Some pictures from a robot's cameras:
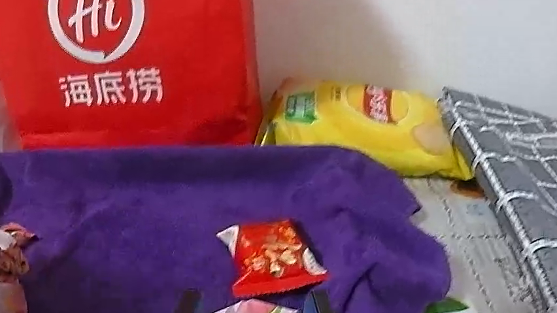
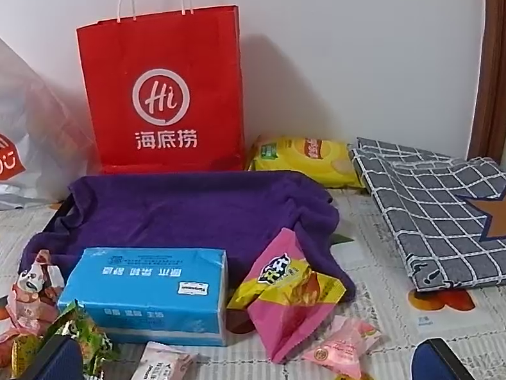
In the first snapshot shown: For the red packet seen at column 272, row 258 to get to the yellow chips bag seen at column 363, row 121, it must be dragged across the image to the right.
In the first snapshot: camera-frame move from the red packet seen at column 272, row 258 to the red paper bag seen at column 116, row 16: 11 centimetres left, 17 centimetres up and 2 centimetres forward
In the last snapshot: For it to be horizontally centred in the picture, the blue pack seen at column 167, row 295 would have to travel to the right.
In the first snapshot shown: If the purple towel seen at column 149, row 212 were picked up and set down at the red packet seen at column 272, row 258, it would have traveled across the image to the right.
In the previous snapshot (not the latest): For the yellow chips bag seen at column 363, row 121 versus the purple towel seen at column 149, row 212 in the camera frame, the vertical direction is up.
